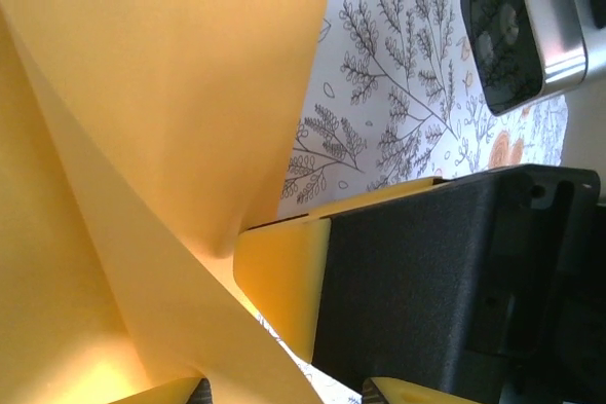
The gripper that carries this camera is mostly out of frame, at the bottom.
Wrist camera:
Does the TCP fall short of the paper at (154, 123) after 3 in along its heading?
No.
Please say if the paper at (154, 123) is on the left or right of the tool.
Left.
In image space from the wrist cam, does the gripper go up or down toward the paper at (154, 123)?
Up.
